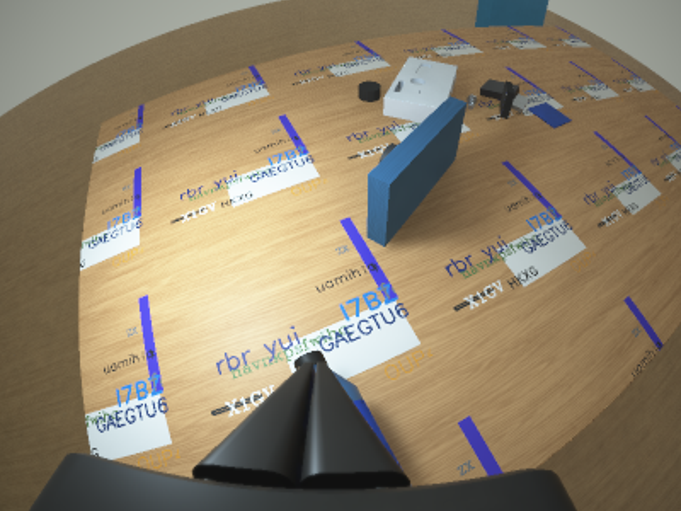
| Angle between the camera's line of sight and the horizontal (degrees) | 55 |
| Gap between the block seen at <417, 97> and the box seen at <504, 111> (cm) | 10.1 |
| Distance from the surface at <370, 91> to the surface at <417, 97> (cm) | 9.7 |
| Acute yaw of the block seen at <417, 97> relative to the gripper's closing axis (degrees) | 68 |
